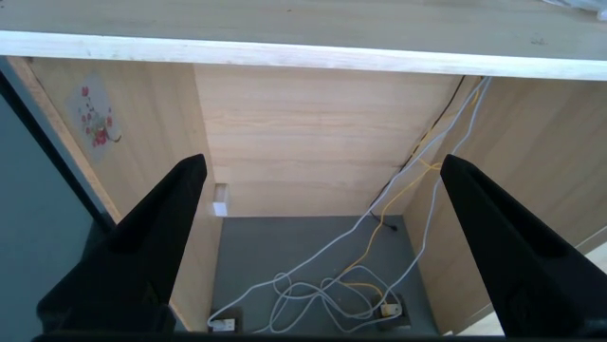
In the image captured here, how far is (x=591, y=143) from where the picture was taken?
62.2cm

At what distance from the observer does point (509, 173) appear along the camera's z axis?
2.689ft

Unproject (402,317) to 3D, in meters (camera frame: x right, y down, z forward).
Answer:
(0.367, 0.515, 1.158)

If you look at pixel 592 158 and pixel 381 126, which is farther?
pixel 381 126

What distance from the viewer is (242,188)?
122.2cm

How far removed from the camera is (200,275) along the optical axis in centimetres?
96.0

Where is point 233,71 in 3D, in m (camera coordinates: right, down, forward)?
(-0.190, -0.290, 0.858)

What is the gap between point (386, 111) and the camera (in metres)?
0.995

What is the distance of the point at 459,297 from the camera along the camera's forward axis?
1030mm

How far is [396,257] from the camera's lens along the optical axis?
1.300m

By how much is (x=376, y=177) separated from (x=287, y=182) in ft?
1.130

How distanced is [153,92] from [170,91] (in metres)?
0.092

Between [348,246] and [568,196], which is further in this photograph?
[348,246]

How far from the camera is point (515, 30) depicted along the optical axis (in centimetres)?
27.2

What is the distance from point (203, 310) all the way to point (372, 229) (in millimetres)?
745

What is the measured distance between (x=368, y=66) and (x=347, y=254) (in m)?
1.173

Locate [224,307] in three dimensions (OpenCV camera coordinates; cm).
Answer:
(-27.5, 45.1, 109.7)

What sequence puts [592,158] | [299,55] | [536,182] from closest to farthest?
[299,55] → [592,158] → [536,182]

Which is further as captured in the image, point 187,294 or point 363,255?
point 363,255

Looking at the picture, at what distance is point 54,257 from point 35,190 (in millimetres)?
254

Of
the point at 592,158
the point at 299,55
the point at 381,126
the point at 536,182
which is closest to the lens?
the point at 299,55

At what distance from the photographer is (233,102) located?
0.925m

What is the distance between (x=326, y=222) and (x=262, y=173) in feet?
1.283
